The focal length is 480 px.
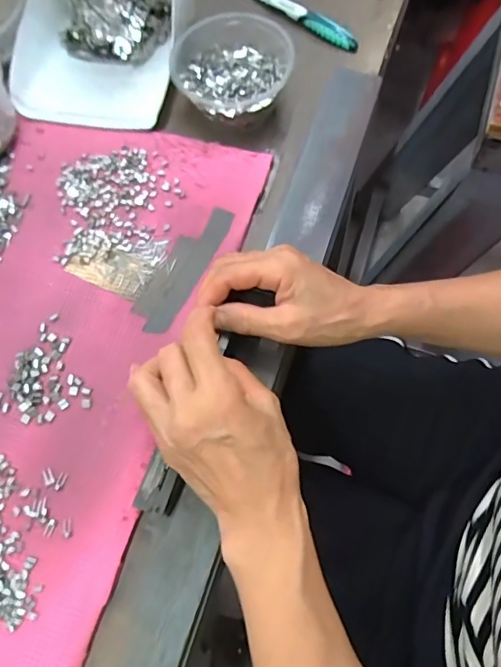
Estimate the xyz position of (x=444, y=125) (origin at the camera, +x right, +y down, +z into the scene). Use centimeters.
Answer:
(32.9, -35.3, 81.3)

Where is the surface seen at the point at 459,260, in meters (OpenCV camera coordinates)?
(0.297, -0.104, 0.679)

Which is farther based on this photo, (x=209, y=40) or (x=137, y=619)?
(x=209, y=40)

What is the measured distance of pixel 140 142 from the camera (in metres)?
0.444

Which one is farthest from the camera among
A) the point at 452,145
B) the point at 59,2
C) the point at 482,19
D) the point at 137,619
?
the point at 482,19

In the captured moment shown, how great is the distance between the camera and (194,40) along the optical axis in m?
0.443

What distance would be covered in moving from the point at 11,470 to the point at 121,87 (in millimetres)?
367

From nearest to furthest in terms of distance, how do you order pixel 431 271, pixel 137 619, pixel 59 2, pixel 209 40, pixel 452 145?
1. pixel 137 619
2. pixel 209 40
3. pixel 59 2
4. pixel 431 271
5. pixel 452 145

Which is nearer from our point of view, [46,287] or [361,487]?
[46,287]

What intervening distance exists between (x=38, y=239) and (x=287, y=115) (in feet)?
0.837

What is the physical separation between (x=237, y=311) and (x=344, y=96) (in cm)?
25.5

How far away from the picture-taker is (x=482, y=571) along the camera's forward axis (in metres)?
0.323

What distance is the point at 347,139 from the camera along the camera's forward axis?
43.5 cm

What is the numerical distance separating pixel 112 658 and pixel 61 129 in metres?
0.439

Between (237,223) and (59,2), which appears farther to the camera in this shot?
(59,2)

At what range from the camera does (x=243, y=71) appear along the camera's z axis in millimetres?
450

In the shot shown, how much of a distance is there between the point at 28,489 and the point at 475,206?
55.8cm

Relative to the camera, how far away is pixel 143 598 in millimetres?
323

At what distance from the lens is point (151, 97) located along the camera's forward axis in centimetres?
46.2

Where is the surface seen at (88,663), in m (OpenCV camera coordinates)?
(-0.105, 0.215, 0.312)

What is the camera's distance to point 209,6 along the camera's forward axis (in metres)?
0.546

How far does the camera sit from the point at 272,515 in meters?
0.267

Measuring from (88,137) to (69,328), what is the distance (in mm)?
193
